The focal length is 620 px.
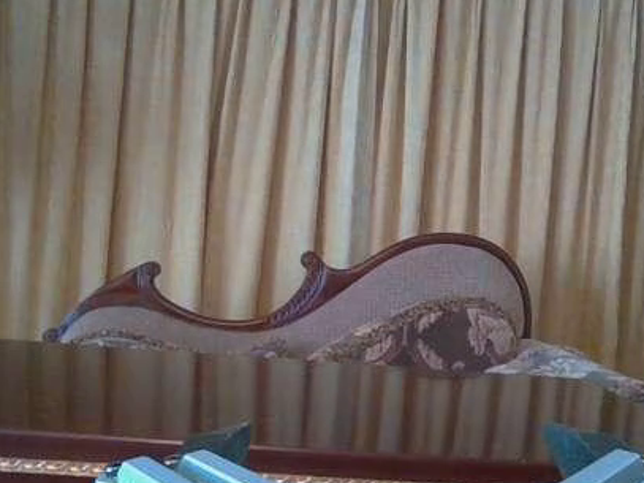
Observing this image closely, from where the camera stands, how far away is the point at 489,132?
8.998 ft

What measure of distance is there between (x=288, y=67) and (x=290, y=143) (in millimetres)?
322

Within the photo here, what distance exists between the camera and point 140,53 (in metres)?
2.728

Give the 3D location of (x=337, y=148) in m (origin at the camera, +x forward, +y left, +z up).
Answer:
(2.695, -0.072, 0.396)

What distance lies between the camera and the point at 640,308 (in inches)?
107.47

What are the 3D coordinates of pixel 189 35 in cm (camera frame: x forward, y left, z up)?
(272.5, 55.3, 86.1)

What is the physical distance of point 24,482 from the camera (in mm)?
591

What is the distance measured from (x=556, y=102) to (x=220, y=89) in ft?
4.813

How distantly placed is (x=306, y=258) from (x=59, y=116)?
1293mm

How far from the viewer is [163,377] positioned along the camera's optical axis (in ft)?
2.728

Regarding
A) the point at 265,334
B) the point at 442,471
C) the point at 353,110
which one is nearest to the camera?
the point at 442,471

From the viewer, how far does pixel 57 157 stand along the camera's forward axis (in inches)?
106.87

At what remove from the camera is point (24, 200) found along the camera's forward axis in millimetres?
2714

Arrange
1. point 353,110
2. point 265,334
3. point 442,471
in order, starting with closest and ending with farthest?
point 442,471
point 265,334
point 353,110

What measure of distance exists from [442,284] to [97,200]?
4.986 feet

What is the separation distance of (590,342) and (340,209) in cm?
126.6

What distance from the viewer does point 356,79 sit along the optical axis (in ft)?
8.856

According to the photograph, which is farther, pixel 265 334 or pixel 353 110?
pixel 353 110

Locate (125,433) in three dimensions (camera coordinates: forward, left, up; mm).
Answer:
(606, 191, -188)

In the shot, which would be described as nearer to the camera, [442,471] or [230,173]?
[442,471]

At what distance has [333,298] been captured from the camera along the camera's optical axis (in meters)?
2.183

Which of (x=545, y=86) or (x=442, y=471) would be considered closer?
(x=442, y=471)

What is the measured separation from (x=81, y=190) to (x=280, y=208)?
0.840 metres
